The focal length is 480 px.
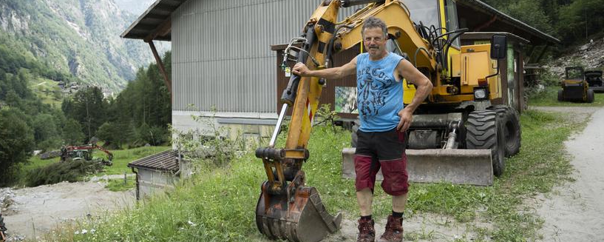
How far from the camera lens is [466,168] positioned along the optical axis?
21.0 ft

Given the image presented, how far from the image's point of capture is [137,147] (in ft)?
239

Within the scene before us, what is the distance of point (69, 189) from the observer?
35.3 m

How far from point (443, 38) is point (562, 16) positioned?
61147mm

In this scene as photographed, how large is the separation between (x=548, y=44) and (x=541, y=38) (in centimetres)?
436

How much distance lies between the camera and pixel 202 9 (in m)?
22.2

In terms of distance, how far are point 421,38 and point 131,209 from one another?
4.62m

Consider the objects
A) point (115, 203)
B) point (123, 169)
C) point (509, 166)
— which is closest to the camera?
point (115, 203)

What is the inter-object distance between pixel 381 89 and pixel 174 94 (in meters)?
20.8

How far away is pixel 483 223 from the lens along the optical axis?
5.02 metres

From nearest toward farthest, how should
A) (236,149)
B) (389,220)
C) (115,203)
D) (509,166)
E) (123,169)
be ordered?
(389,220) < (115,203) < (509,166) < (236,149) < (123,169)

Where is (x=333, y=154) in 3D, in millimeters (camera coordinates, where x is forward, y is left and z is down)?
(8977, -570, 613)

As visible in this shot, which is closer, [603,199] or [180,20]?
[603,199]

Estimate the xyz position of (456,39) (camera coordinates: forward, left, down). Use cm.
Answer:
(833, -262, -138)

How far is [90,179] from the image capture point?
3873 cm

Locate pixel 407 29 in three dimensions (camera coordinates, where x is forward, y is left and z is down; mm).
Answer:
(6372, -1379, -1188)

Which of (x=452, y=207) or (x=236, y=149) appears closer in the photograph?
(x=452, y=207)

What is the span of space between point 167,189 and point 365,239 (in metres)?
4.60

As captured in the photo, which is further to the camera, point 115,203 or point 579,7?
point 579,7

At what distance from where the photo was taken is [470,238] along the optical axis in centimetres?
450

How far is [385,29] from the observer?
13.3 ft

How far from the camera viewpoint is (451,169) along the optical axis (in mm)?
6455

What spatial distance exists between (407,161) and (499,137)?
1.89 meters
